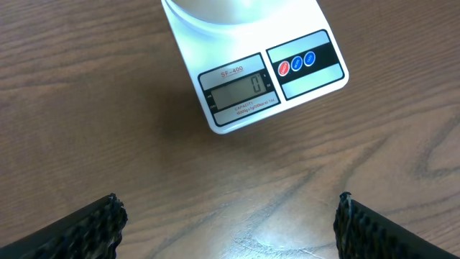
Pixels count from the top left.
In order to align with the digital kitchen scale at pixel x=315, y=79, should the arm translate left or right?
Answer: right
Depth to the digital kitchen scale at pixel x=315, y=79, please. Give it in inches. Roughly is fine.
Answer: 9
How much must you move, and which ways, to put your fingers on the grey LCD at pixel x=237, y=91 in inches? Roughly is fine. Positive means right and up and forward.
Answer: 0, 0, 6
